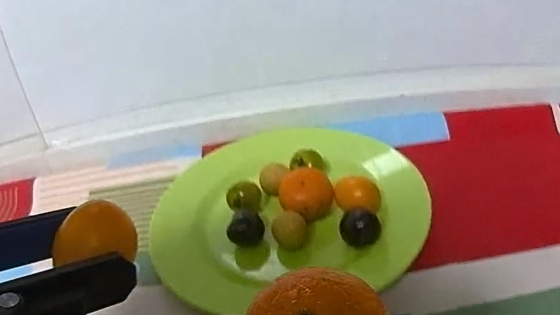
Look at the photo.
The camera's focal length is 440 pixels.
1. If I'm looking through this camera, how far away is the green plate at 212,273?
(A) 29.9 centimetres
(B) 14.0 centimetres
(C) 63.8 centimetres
A
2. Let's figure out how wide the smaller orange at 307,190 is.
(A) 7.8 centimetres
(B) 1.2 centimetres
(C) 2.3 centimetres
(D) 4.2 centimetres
D
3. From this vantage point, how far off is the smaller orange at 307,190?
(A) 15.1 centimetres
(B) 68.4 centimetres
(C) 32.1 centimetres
C
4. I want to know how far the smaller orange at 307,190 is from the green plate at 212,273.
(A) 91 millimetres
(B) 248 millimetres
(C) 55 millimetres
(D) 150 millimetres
A
